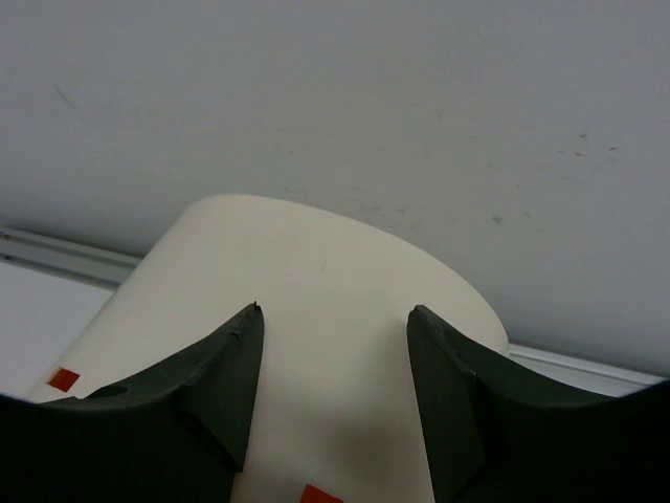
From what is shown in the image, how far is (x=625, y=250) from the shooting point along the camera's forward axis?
0.304 metres

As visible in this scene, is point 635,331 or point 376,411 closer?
point 376,411

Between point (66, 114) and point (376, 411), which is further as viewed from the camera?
point (66, 114)

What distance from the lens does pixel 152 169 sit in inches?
15.92

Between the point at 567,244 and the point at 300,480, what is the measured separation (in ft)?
0.927

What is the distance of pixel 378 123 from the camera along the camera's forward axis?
0.290 m

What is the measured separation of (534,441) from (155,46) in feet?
1.123

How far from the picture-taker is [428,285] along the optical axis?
16.9 centimetres

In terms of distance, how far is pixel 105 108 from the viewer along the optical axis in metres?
0.363

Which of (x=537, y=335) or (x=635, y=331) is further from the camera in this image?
(x=537, y=335)

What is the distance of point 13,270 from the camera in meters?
0.516

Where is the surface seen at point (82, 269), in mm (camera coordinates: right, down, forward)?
(-335, 17, 524)

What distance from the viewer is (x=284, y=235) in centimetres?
17.4

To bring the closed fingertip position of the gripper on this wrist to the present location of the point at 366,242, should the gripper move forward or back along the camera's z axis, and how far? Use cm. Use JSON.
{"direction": "forward", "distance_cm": 2.4}

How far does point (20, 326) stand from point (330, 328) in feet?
1.576

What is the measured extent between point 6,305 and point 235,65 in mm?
421

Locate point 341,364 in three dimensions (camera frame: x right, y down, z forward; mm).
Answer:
(0, 38, 144)

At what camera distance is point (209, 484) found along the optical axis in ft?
0.285

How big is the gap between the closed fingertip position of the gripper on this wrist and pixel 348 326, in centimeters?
0.7

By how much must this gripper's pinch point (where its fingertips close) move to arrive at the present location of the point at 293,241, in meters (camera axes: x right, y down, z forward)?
(-0.018, -0.028, 0.023)

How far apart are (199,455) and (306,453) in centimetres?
5.3

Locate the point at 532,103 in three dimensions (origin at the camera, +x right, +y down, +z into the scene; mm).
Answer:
(114, -92, 246)

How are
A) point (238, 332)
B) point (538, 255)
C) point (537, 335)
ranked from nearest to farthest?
point (238, 332) → point (538, 255) → point (537, 335)

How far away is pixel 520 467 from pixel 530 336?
395 mm

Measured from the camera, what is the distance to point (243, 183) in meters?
0.380

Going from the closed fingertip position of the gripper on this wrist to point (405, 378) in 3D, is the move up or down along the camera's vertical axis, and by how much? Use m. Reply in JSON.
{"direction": "down", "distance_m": 0.022}

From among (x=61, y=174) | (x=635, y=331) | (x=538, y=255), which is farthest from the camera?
(x=61, y=174)
